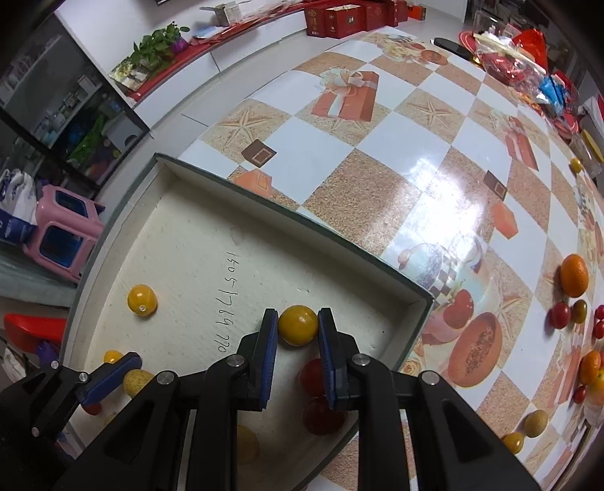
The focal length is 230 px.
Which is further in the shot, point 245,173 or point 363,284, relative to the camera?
point 245,173

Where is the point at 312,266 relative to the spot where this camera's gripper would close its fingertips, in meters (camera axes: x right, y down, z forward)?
(0.008, -0.031, 0.008)

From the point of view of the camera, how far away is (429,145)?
0.511 ft

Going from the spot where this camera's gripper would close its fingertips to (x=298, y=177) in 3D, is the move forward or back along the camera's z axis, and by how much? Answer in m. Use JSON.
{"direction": "forward", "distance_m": 0.033}

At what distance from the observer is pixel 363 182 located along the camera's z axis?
155 mm

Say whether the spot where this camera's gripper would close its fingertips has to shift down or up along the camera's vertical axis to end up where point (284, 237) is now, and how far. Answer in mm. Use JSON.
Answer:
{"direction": "up", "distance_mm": 49}

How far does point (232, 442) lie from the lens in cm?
4.6

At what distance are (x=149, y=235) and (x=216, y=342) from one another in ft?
0.34

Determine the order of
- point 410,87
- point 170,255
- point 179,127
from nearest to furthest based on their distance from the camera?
point 170,255
point 410,87
point 179,127

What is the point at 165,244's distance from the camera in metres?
0.16

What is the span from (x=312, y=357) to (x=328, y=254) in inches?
2.34

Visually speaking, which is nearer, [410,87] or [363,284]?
[363,284]

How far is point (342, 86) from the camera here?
0.599ft

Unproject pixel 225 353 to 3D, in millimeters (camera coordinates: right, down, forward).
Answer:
(-44, 59, 130)

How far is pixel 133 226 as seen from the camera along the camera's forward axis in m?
0.16

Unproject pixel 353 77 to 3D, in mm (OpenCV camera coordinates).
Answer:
(60, -191, 185)

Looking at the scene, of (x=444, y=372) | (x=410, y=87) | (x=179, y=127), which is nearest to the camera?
(x=444, y=372)

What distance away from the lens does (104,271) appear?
0.15 m

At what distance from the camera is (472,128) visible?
155 millimetres

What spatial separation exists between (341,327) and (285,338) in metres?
0.03

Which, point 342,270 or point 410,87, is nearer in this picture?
point 342,270

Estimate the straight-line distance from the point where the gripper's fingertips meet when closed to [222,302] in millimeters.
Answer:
49

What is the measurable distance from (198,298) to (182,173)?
0.302 feet

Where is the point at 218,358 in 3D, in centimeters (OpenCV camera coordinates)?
(-4.9, 6.3, 13.0)

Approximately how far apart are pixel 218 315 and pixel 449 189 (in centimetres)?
18.8

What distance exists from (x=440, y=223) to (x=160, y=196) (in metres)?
0.22

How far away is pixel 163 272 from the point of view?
15.1 centimetres
